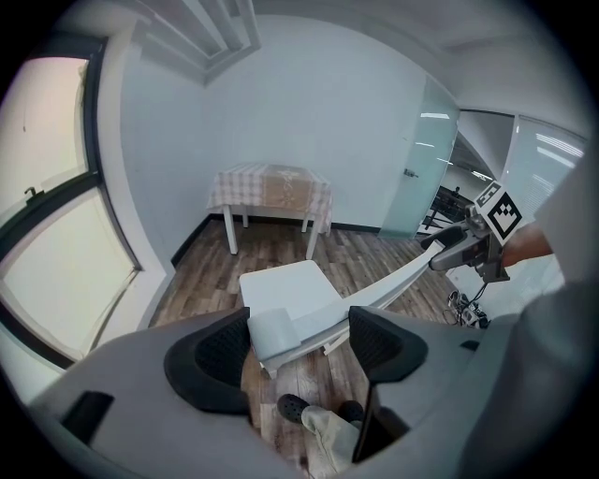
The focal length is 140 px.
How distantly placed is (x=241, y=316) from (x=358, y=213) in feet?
6.631

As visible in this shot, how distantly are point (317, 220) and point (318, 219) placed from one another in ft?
0.041

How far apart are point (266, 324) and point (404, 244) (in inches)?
98.15

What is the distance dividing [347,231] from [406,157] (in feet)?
4.304

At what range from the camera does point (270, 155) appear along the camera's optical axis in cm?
135.1

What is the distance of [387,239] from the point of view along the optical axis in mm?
1992

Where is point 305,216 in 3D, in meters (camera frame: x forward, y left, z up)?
(1.700, -0.048, 0.275)

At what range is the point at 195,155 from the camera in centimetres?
108.4

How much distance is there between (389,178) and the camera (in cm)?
162.0

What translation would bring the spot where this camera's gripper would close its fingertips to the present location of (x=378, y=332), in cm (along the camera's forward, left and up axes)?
(-5.3, -2.9, 0.8)

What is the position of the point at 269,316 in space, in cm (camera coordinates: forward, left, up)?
(7.5, 1.9, -4.5)

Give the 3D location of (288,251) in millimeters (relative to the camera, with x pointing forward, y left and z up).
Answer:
(1443, 132, -124)

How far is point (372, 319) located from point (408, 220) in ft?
8.049

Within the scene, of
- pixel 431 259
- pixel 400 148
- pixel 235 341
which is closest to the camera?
pixel 235 341

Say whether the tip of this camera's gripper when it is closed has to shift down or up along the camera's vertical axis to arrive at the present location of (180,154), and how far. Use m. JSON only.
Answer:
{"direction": "up", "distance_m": 0.766}

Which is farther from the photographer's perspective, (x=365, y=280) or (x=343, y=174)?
(x=343, y=174)

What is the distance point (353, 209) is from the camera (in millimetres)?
1822

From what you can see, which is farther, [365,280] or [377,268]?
[377,268]

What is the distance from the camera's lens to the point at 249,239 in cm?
148.8

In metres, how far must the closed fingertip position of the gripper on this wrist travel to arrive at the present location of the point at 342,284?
1.182

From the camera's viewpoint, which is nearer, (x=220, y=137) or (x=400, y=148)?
(x=220, y=137)

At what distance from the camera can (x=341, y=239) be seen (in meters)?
1.767

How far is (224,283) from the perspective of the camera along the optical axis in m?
1.009

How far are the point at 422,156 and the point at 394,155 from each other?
424mm

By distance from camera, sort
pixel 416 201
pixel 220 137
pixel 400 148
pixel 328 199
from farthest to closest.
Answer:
pixel 416 201 > pixel 400 148 > pixel 220 137 > pixel 328 199

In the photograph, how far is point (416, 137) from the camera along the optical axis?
4.275 ft

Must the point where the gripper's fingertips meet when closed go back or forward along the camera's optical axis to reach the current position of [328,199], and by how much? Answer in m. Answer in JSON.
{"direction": "forward", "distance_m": 0.879}
